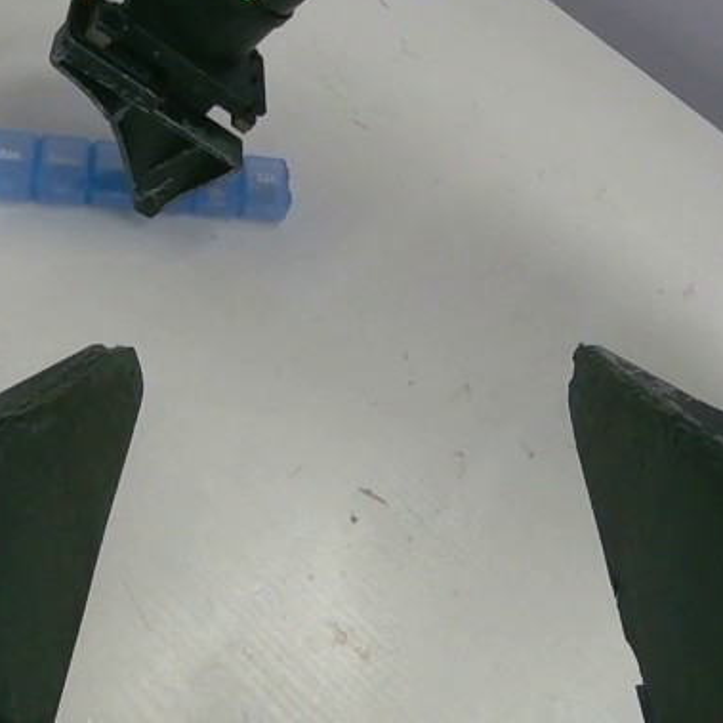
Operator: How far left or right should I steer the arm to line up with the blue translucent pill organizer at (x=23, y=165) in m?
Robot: 0.179 left
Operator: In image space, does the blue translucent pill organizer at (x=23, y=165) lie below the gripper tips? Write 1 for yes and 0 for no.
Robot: 0
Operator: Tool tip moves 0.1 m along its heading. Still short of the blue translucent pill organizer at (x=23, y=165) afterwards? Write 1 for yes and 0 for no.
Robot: 1
